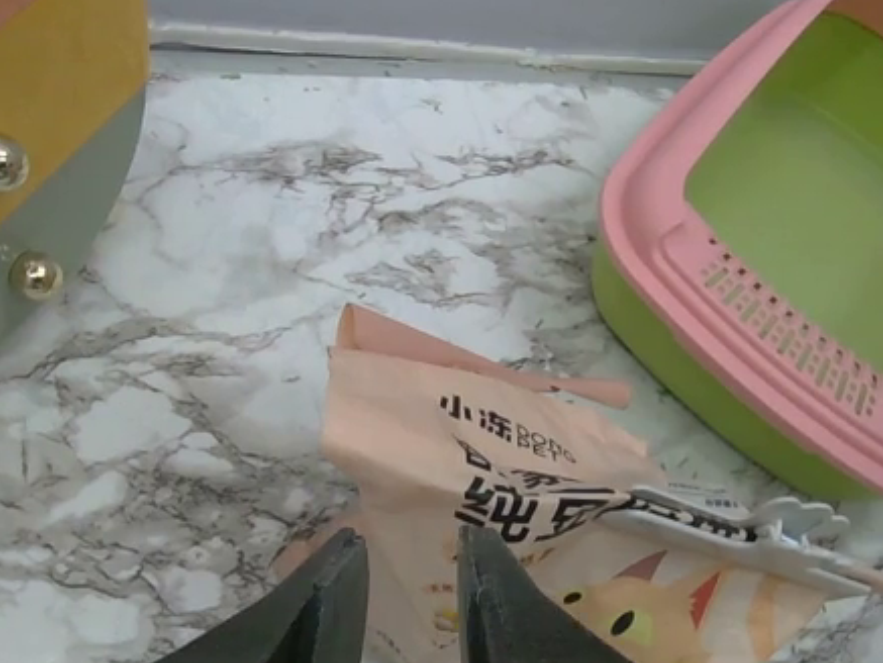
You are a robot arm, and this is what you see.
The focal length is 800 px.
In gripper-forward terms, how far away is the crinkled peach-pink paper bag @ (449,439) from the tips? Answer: 0.095 m
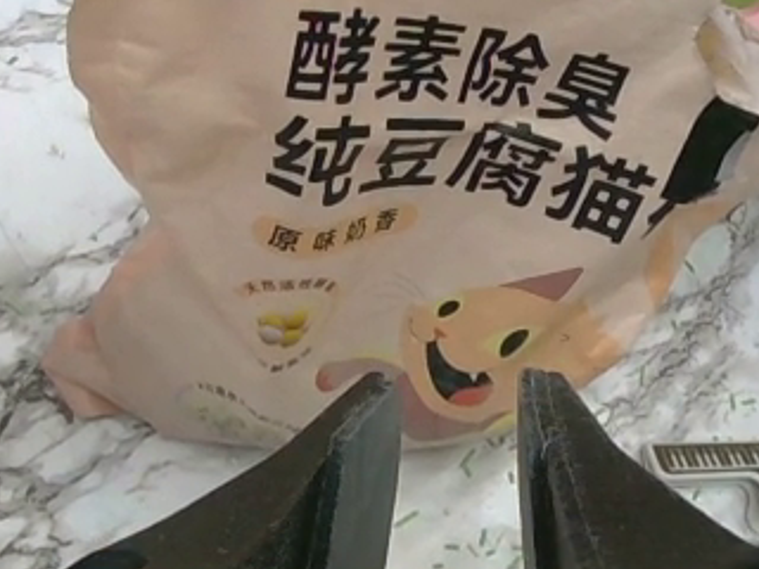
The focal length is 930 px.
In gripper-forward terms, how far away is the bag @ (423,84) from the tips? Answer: 0.113 m
